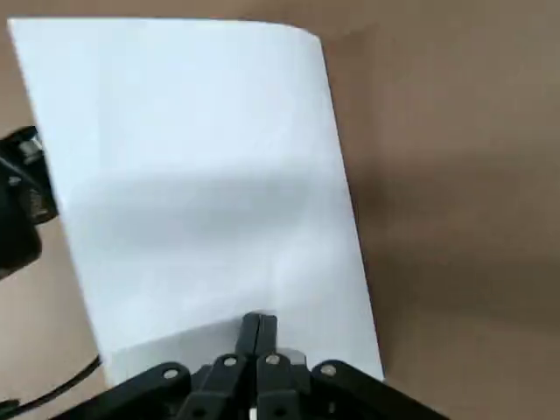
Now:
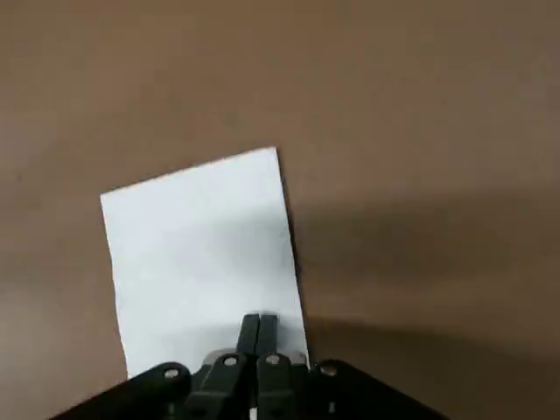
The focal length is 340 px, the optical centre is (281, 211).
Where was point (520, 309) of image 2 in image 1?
[501, 130]
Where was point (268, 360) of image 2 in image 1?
on the gripper
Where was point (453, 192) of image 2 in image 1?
[453, 52]
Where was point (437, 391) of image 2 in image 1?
[444, 205]
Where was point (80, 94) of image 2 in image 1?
hidden
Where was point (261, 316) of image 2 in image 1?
on the gripper
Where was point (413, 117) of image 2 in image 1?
out of view
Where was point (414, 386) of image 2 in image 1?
[427, 206]
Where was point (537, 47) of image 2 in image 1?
out of view
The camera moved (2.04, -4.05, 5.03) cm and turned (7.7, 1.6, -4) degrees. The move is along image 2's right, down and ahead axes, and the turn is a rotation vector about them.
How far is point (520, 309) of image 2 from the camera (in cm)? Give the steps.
In image 1: (501, 130)
Lens distortion: small
Corrected for the turn = (501, 130) rotated by (-7.7, -1.6, 4) degrees = (487, 193)
Shift in y = 193 - 309 = -116 px
Pixels from centre = 193 - 211 = -18 px
Depth = (focal length * move down - pixels from centre * move ahead) / shift = (340 * (-4.05) - (-18) * 5.03) / (-116) = (-1377 - (-90.54)) / (-116) = -1286.46 / (-116) = 11.1 cm
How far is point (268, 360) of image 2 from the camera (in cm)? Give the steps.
In image 1: it moves with the camera, so can't triangulate
Depth by eye ~ 10.8 cm
